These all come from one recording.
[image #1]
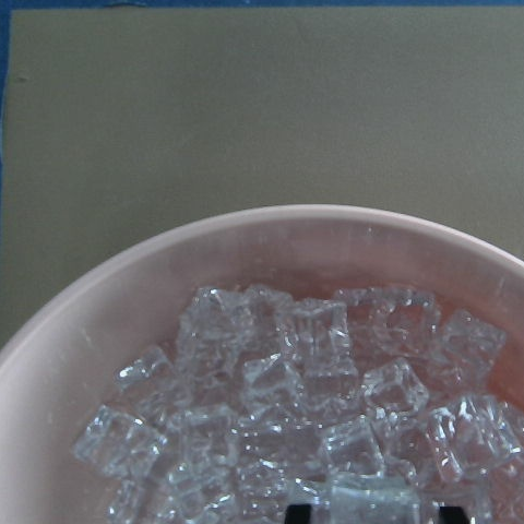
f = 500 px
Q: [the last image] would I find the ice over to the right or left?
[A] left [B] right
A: A
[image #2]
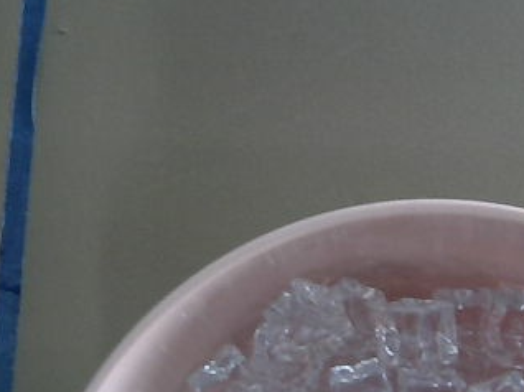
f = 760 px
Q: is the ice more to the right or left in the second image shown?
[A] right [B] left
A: A
